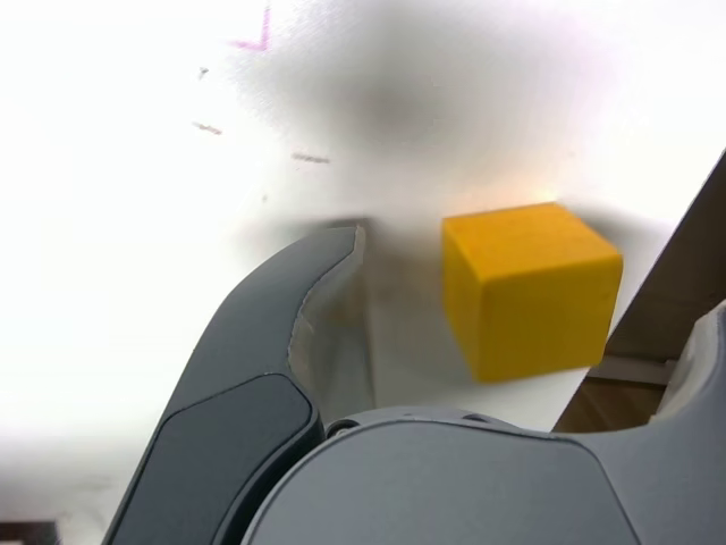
Prompt: Tell me how far into the scene the yellow cube sits, measured from the camera.
Response: Approximately 5 inches.

Prompt: What's the range from the camera to point column 549, row 426?
Response: Approximately 9 inches.

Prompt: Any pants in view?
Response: No.

